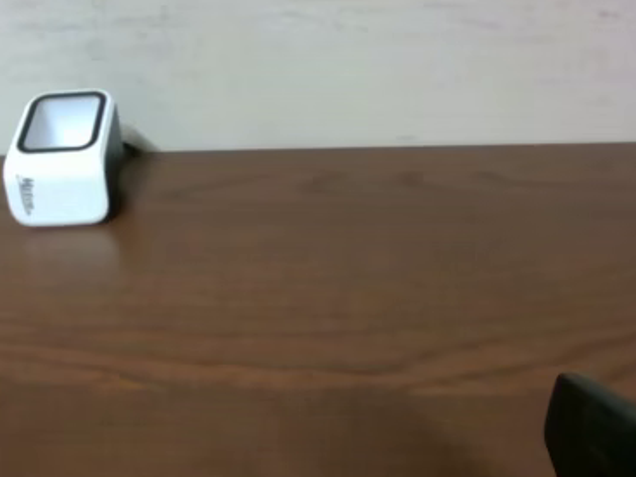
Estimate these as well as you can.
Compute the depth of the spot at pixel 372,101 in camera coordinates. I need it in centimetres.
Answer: Approx. 59.1 centimetres.
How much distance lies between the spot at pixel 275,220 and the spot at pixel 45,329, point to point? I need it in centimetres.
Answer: Approx. 20.6 centimetres.
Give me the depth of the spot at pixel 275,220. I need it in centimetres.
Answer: Approx. 48.3 centimetres.
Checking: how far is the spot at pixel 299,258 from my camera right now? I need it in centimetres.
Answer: Approx. 43.4 centimetres.
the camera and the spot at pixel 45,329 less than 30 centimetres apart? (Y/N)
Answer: N.
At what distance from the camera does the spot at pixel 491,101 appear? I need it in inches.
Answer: Approx. 23.4 inches.
